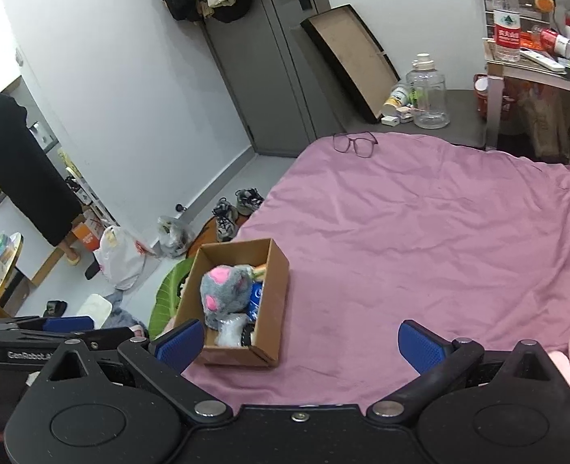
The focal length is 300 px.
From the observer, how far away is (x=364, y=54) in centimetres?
94.1

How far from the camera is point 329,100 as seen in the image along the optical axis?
2.842 ft

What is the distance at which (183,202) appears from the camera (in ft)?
5.292

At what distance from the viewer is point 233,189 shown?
5.681 ft

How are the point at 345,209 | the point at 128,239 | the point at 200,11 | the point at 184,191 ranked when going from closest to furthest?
the point at 345,209 < the point at 200,11 < the point at 128,239 < the point at 184,191

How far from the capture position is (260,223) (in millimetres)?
688

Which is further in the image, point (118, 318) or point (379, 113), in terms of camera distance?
point (118, 318)

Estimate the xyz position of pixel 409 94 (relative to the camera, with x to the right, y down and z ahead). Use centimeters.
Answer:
(42.8, -49.1, 92.3)

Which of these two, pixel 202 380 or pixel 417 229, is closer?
pixel 202 380

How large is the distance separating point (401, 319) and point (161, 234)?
1.271 m

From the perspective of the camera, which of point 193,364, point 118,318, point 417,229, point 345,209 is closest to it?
point 193,364

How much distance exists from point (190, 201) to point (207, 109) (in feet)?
1.736

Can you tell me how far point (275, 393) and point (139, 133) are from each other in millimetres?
1365

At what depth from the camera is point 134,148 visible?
1.323 meters

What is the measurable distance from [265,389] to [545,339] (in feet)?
1.426

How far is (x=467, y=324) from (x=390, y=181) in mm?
366

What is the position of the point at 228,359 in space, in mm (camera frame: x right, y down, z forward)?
(-89, 195, 431)

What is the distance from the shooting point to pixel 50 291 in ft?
5.561

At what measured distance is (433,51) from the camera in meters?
0.894

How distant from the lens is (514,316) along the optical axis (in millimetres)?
320

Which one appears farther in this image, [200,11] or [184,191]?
[184,191]

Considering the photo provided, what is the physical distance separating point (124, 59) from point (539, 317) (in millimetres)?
1680

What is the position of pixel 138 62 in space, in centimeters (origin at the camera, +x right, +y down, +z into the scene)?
(-71.7, -82.5, 117.9)
